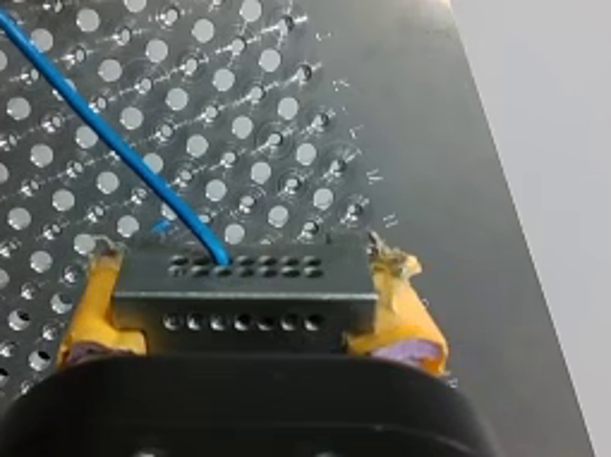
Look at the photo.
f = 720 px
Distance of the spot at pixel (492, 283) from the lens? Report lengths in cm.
35.1

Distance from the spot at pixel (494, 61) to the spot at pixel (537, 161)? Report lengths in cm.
5.3

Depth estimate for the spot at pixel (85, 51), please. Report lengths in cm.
30.9

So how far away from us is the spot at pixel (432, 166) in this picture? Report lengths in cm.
33.5

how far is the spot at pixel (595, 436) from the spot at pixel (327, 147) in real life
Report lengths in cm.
21.4

